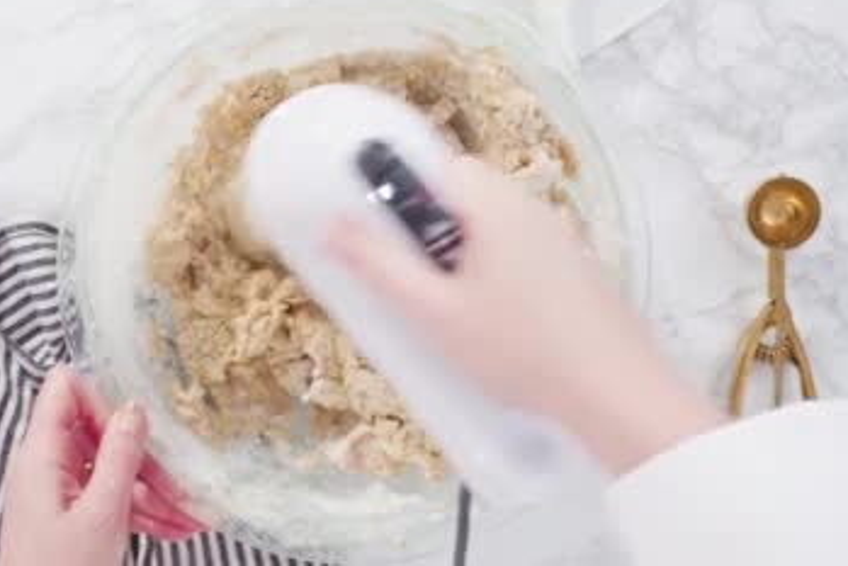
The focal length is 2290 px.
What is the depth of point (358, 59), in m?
1.136
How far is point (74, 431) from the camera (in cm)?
112.6
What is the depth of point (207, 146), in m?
1.128
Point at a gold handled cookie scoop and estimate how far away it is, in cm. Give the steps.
Pixel: (778, 234)
Edges: (773, 402), (788, 178)
Size in pixels = √((788 − 773)² + (402 − 178)²) = 225 px
True size ≈ 11.7 cm
Distance = focal length × true size / size in pixels = 2290 × 11.7 / 225 = 119.1 cm
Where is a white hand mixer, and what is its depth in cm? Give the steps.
Pixel: (402, 207)
Edges: (290, 100), (528, 504)
Size in pixels = √((528 − 290)² + (504 − 100)²) = 469 px
True size ≈ 19.3 cm
Distance = focal length × true size / size in pixels = 2290 × 19.3 / 469 = 94.2 cm
